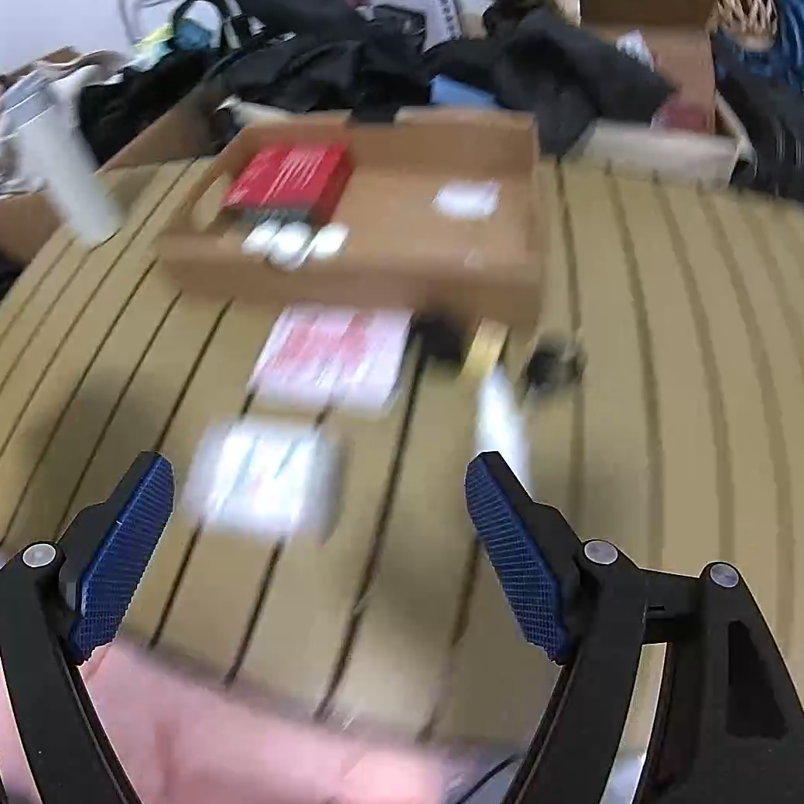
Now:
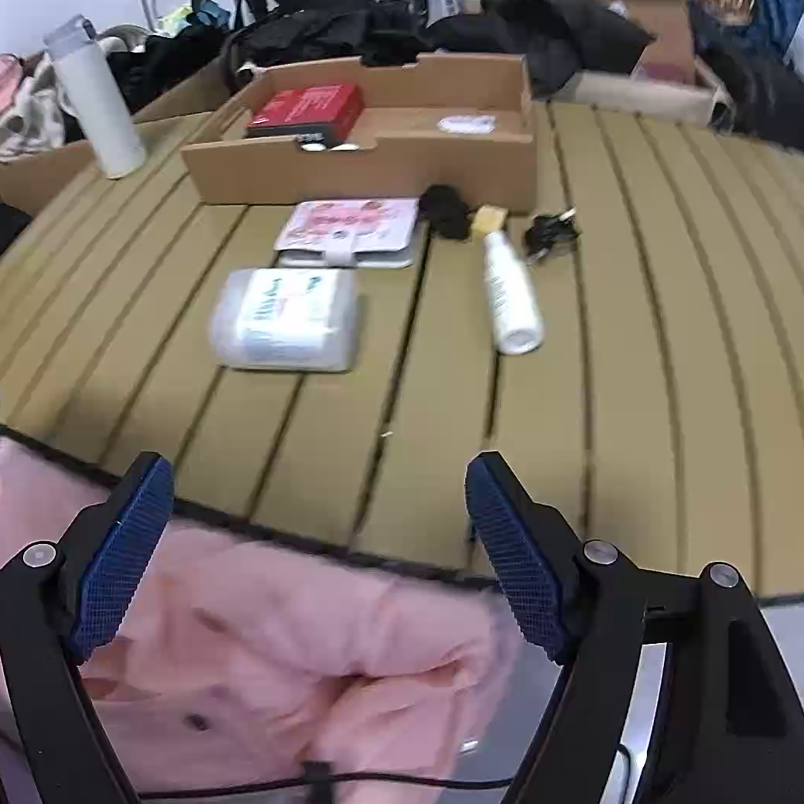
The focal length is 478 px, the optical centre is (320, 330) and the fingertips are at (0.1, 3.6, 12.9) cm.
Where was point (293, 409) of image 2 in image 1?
[272, 574]
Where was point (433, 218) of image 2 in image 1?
[424, 347]
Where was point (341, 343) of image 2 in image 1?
[319, 512]
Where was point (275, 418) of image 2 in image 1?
[254, 580]
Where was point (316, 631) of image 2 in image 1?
[291, 781]
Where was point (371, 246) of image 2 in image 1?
[353, 392]
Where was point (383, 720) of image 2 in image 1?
out of view
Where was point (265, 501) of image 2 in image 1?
[248, 659]
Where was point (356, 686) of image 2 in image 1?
out of view
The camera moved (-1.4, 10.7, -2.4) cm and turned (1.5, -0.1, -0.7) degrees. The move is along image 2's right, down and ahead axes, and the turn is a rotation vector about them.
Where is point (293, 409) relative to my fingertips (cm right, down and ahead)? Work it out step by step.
Match in image 1: (272, 574)
Lens distortion: too large to triangulate
Depth ≈ 28.5 cm
Right of the camera = (x - centre x) × depth / focal length = (293 - 320) × 28.5 / 478 = -1.6 cm
Down from the camera = (y - centre y) × depth / focal length = (409 - 330) × 28.5 / 478 = 4.7 cm
From the fingertips = (right, down, depth) - fingertips = (-1.6, 4.7, 28.5) - (0.1, 3.6, 12.9) = (-1.7, 1.1, 15.6) cm
Between the fingers? no
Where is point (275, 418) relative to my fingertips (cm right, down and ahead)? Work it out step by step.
Match in image 1: (254, 580)
Lens distortion: too large to triangulate
Depth ≈ 28.4 cm
Right of the camera = (x - centre x) × depth / focal length = (275 - 320) × 28.4 / 478 = -2.7 cm
Down from the camera = (y - centre y) × depth / focal length = (418 - 330) × 28.4 / 478 = 5.2 cm
From the fingertips = (right, down, depth) - fingertips = (-2.7, 5.2, 28.4) - (0.1, 3.6, 12.9) = (-2.8, 1.6, 15.5) cm
Between the fingers? no
